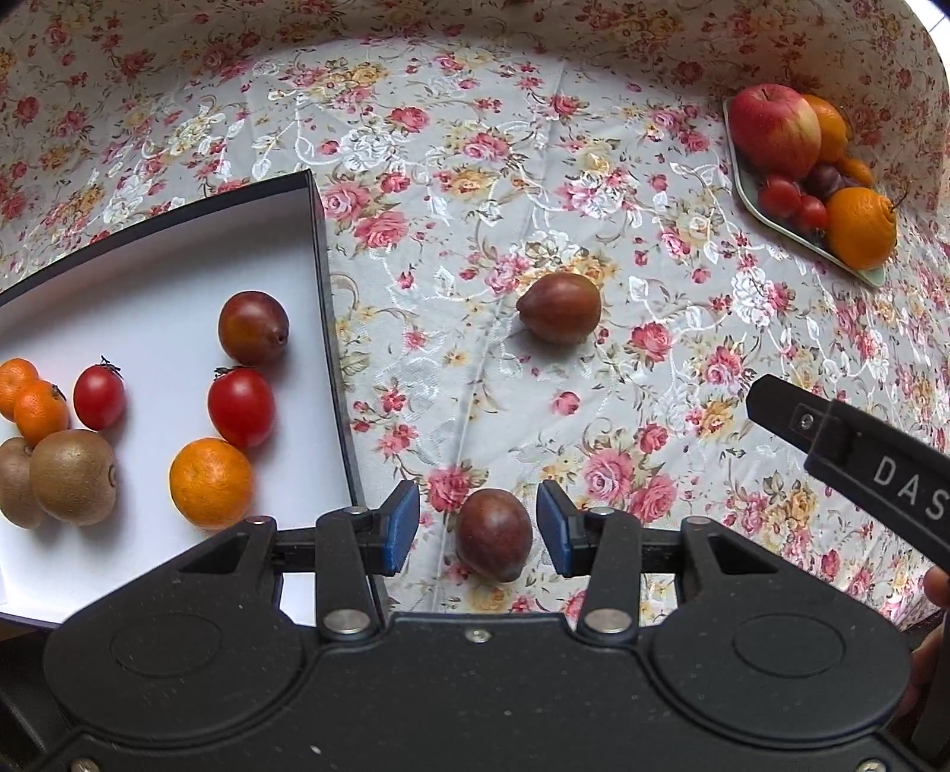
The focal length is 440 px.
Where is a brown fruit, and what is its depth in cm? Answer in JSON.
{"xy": [493, 526], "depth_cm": 17.7}
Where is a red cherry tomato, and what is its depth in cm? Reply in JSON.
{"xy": [242, 408], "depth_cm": 17.5}
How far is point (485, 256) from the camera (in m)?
0.23
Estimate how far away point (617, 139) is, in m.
0.25
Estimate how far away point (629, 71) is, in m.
0.27
